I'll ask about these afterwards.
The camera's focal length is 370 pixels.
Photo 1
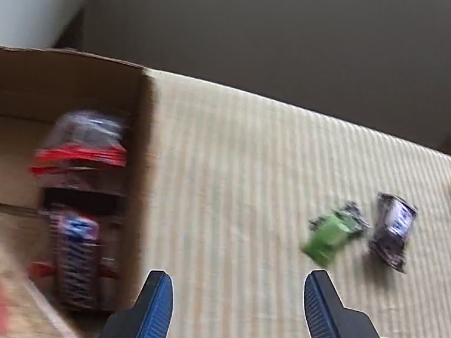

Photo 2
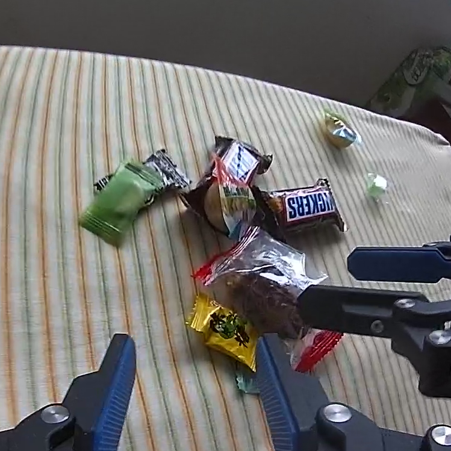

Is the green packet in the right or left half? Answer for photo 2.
left

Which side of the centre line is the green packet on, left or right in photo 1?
right

